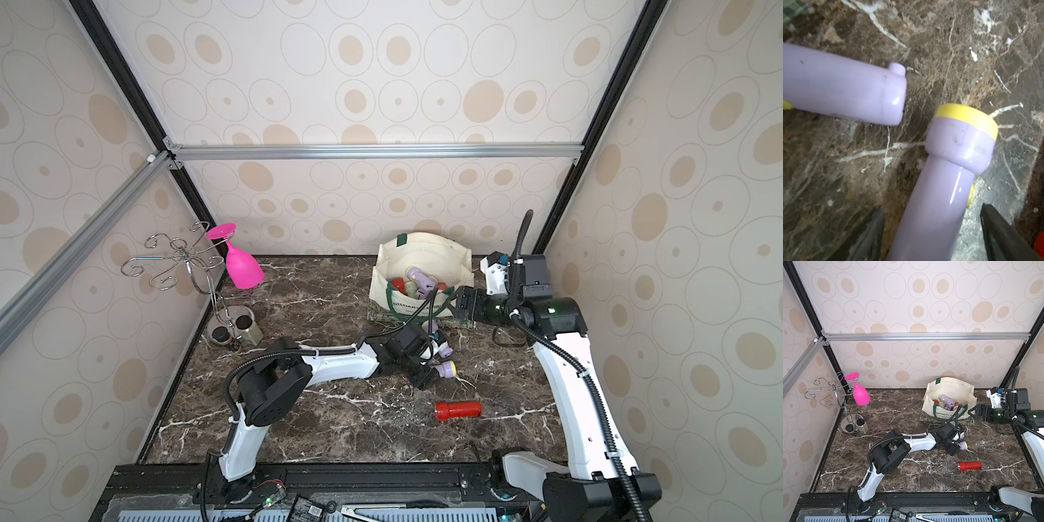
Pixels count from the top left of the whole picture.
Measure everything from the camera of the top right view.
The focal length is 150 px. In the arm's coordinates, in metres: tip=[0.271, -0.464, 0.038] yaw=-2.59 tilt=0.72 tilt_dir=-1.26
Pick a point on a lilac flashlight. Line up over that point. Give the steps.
Lilac flashlight: pixel (951, 169)
Going straight down, the gripper lands at: (932, 213)
Gap right in the picture ≈ 0.007 m
Gap up in the picture ≈ 0.026 m
Picture right, in the arm's axes = (cos(yaw), sin(yaw)) = (cos(-2.59), sin(-2.59)) = (-0.852, -0.524)
Picture up, in the arm's axes = (-sin(yaw), cos(yaw)) = (0.524, -0.852)
Move = gap right * picture right + gap up * picture up = 0.007 * (-0.852, -0.524) + 0.026 * (0.524, -0.852) = (0.008, -0.026) m
Goal = tip + move = (0.271, -0.464) + (0.008, -0.026) = (0.279, -0.490) m
Distance to move = sqrt(0.008^2 + (-0.026)^2) = 0.027 m
Lined up before moving (within 0.02 m)? 0.027 >= 0.02, so no
